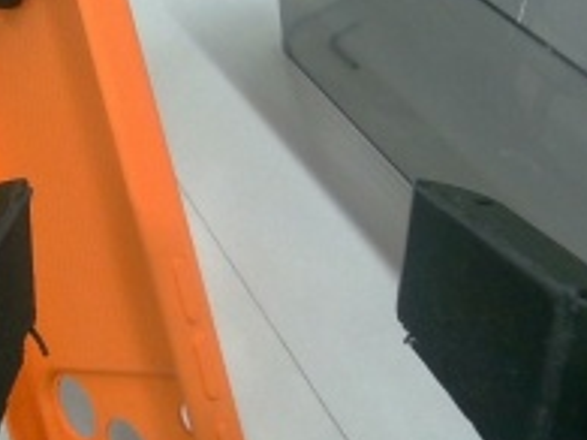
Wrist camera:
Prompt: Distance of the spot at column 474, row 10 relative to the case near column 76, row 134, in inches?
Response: It comes to 4.0 inches.

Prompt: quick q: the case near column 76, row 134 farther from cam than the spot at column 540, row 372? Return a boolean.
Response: True

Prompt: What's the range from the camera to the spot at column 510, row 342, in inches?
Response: About 3.2 inches.

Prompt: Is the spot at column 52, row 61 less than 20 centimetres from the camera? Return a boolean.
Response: True

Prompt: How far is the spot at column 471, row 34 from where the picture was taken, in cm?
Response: Maybe 17.7 centimetres.

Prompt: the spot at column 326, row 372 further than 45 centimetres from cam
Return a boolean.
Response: False

